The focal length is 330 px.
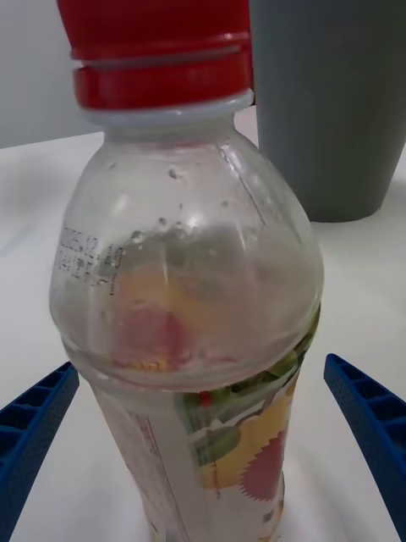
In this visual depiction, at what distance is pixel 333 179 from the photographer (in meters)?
0.365

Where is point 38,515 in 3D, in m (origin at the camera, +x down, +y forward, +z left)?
(0.125, 0.170, 0.083)

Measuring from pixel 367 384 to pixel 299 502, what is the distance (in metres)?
0.092

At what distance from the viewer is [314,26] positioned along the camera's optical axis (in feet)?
0.930

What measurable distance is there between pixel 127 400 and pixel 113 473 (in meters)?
0.150

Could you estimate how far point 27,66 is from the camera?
0.729 metres

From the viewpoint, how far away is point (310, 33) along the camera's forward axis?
0.944 ft

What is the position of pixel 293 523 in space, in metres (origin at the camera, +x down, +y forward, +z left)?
(0.122, 0.160, -0.046)

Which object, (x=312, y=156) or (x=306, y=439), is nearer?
(x=306, y=439)

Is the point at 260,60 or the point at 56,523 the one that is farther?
the point at 260,60

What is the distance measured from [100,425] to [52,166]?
59.5cm

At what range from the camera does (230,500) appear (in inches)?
3.93

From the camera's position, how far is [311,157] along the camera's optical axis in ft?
1.173

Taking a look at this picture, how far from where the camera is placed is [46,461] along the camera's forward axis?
192 millimetres

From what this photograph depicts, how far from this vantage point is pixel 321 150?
0.349 m

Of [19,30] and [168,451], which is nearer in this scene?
[168,451]

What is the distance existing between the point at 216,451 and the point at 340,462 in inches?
5.50
